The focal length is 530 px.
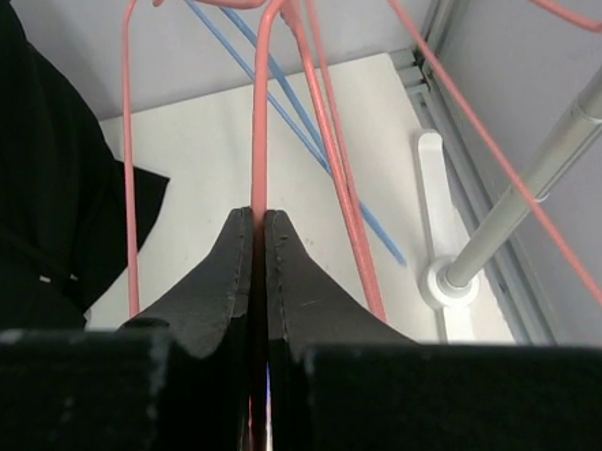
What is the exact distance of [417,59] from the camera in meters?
0.72

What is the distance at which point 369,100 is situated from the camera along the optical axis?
0.70 meters

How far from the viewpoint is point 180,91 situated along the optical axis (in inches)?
24.50

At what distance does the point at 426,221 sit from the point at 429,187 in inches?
1.63

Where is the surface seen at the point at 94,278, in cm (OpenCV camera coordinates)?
(-23.9, 6.0, 60.2)

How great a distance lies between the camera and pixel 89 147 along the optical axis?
561 mm

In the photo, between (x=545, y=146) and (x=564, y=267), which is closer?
(x=545, y=146)

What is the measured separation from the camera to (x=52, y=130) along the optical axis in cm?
46.8

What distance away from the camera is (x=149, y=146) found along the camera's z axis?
69.2 cm

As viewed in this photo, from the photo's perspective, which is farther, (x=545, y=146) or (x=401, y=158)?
(x=401, y=158)

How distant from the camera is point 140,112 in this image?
628 mm

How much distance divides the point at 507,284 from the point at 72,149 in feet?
1.63

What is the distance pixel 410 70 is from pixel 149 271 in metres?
0.44

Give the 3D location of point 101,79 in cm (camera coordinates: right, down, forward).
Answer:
(-21.9, -16.1, 56.3)

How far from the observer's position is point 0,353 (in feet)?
0.12

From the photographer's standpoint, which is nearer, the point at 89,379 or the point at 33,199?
the point at 89,379

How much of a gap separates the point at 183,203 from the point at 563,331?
0.47 m

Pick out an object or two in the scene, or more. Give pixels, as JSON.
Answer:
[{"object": "empty pink wire hanger", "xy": [260, 94]}]
